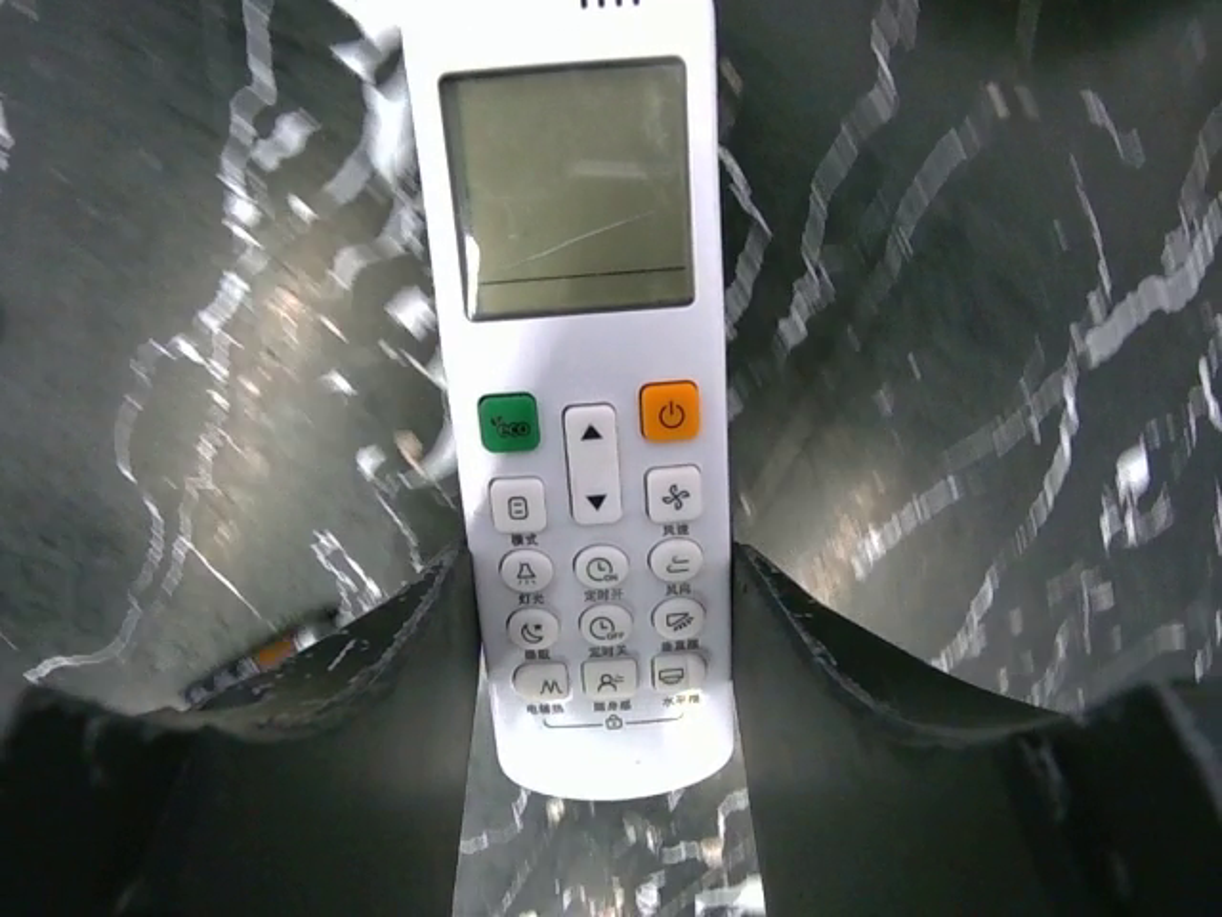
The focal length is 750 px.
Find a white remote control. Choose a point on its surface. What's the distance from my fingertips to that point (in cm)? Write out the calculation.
Where the fingertips would meet: pixel (609, 564), depth ~ 14.9 cm
White remote control: pixel (566, 113), depth ~ 10.7 cm
Ahead = object depth - fingertip depth = 10.7 - 14.9 = -4.2 cm
Right of the fingertips ~ -0.6 cm
Down from the fingertips ~ -7.0 cm
Distance = sqrt(ahead**2 + right**2 + down**2) = sqrt((-4.2)**2 + (-0.6)**2 + (-7.0)**2) = 8.2 cm
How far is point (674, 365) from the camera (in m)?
0.118
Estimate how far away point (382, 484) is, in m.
0.147
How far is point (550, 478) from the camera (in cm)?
12.3
